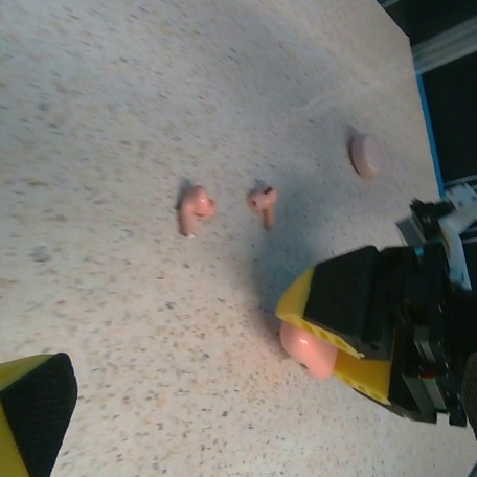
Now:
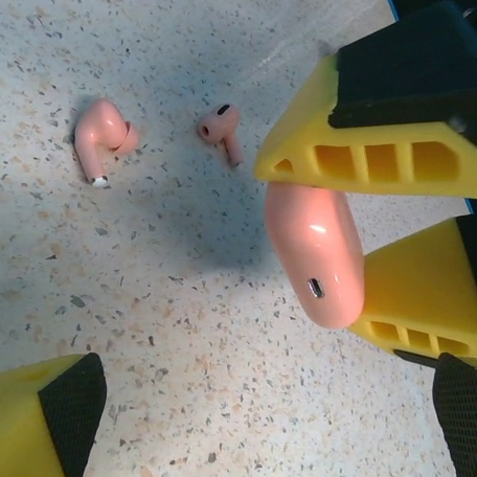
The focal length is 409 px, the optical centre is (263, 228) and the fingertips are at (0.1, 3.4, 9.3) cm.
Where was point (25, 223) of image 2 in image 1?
[150, 256]
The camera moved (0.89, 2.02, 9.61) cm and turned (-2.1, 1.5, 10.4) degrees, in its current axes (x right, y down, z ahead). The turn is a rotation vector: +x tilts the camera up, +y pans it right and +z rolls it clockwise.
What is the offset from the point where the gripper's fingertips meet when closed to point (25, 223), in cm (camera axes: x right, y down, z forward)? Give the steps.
In image 1: (150, 256)
Lens distortion: small
Corrected for the turn = (150, 256) rotated by (2.1, -1.5, -10.4) degrees = (144, 262)
Parallax in x = 144 − 25 = 119 px
Pixels from centre = 144 − 263 = -119 px
Depth = (focal length × move right − pixels from centre × move ahead) / parallax = (409 × 0.89 − (-119) × 9.61) / 119 = (364.01 − (-1143.59)) / 119 = 1507.6 / 119 = 12.7 cm
Right of the camera = (x − centre x) × depth / focal length = (25 − 263) × 12.7 / 409 = -7.4 cm
Down from the camera = (y − centre y) × depth / focal length = (223 − 228) × 12.7 / 409 = -0.2 cm
From the fingertips = (right, down, depth) − fingertips = (-7.4, -0.2, 12.7) − (0.1, 3.4, 9.3) = (-7.5, -3.6, 3.4) cm
If I closed now, would that point be between the fingertips? no
